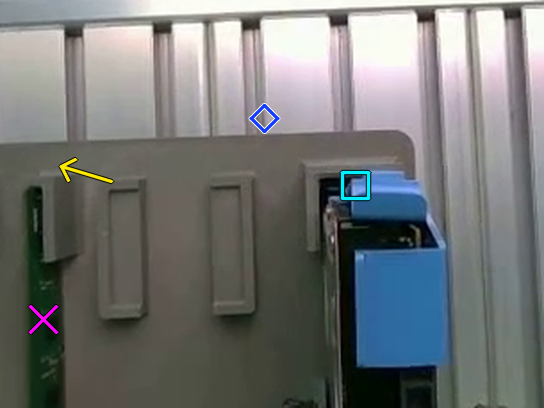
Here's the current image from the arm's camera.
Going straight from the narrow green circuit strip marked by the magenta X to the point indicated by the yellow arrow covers 64 millimeters.
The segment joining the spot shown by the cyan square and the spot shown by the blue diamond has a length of 157 millimeters.
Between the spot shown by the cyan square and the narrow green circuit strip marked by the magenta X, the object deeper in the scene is the narrow green circuit strip marked by the magenta X.
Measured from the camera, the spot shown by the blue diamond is 315 millimeters away.
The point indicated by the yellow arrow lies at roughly 314 millimeters from the camera.
